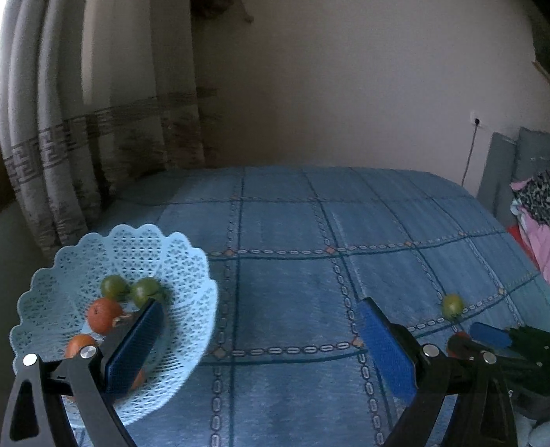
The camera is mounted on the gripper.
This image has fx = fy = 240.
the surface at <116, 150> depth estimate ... 45cm
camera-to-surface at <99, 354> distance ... 6cm
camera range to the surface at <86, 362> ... 5cm
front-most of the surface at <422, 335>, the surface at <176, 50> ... The surface at <422, 335>
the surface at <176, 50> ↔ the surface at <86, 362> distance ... 77cm
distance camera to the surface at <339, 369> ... 17cm
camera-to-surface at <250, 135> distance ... 111cm
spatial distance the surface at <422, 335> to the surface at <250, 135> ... 110cm
